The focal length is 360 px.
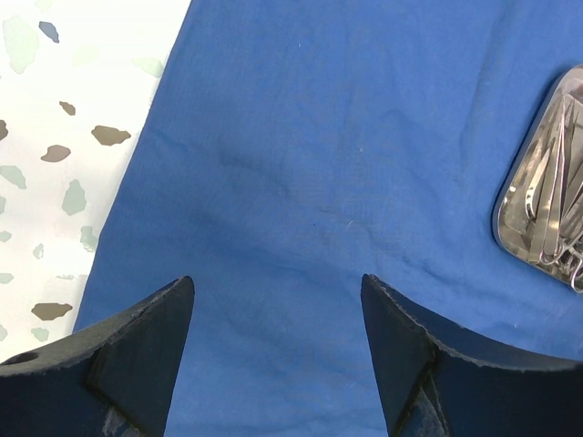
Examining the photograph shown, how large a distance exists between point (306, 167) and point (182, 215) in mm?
84

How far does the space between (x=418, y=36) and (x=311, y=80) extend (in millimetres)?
86

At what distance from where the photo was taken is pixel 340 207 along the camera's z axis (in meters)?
0.247

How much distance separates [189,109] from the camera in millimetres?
206

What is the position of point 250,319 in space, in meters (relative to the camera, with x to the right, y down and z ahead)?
(-0.032, 0.066, 0.241)

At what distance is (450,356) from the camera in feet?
0.227

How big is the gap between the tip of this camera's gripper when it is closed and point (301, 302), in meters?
0.108

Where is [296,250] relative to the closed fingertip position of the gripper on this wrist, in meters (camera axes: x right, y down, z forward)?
(0.008, -0.004, 0.094)

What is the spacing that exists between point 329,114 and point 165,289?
0.521 ft

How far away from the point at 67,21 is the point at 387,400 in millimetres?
228

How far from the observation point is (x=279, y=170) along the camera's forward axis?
22.9 cm

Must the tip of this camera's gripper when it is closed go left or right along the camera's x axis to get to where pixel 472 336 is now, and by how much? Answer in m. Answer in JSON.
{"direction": "right", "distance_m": 0.050}

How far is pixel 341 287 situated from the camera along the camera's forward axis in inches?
10.15

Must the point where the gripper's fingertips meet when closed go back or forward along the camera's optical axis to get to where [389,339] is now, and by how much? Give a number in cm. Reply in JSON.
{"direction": "back", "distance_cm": 4.0}

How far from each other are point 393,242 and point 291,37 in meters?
0.156

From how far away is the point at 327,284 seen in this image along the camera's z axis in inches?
10.00

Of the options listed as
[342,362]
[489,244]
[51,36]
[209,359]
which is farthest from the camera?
[489,244]

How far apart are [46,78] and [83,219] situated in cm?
7.6

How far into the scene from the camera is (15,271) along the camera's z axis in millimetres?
194

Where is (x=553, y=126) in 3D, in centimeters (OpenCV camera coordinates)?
(21.0, -7.8, 28.8)

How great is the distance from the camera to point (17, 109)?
181 mm

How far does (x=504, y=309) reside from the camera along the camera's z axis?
31.0 centimetres

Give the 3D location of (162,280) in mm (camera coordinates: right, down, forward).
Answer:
(-83, 37, 219)

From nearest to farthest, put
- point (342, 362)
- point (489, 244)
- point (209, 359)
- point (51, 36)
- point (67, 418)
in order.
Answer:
1. point (67, 418)
2. point (51, 36)
3. point (209, 359)
4. point (342, 362)
5. point (489, 244)

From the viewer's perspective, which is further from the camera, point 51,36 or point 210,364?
point 210,364

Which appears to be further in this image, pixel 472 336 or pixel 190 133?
pixel 190 133

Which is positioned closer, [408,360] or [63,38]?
[408,360]
